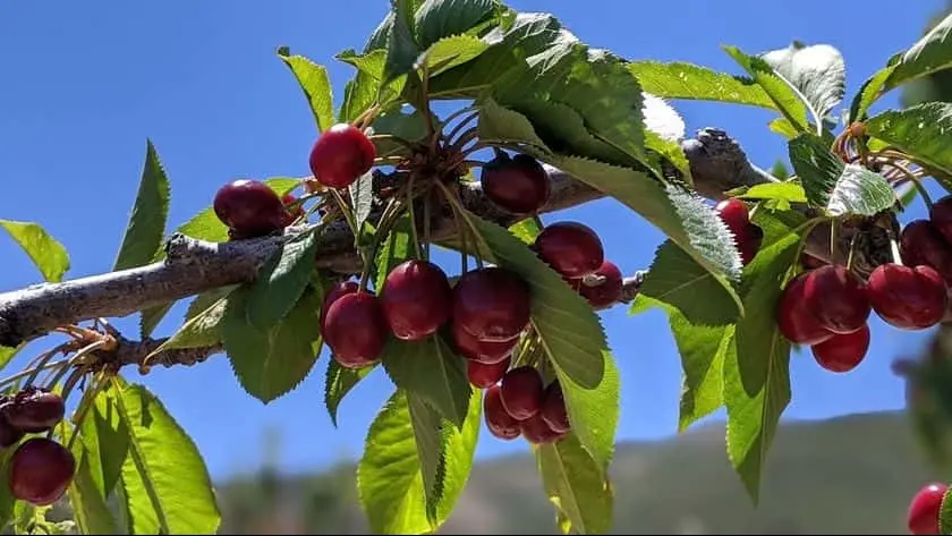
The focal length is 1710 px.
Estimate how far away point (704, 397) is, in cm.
58.0
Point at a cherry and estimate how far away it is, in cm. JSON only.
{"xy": [492, 304], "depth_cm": 48.8}
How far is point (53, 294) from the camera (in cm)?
53.7
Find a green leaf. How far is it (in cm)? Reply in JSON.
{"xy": [758, 364], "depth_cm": 54.0}
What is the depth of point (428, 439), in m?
0.530
